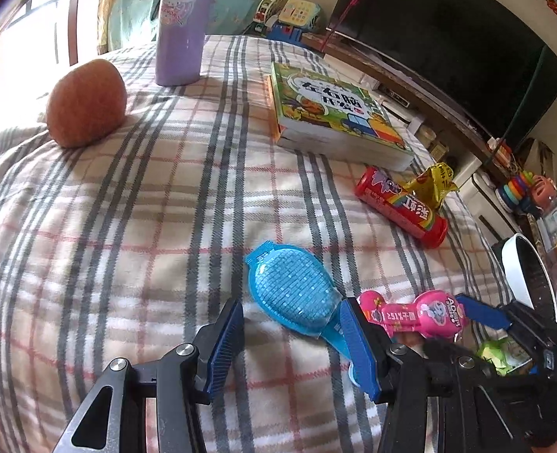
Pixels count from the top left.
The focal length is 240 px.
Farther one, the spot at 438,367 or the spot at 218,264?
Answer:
spot at 218,264
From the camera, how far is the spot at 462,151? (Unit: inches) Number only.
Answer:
38.0
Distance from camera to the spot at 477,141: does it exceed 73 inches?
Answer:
no
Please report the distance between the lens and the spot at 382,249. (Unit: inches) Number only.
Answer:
6.9
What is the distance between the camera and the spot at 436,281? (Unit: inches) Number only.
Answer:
6.6
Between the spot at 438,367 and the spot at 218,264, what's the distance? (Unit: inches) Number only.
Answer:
4.9
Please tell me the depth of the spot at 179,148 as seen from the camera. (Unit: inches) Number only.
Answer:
7.3
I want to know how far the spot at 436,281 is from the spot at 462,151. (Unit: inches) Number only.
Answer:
49.2
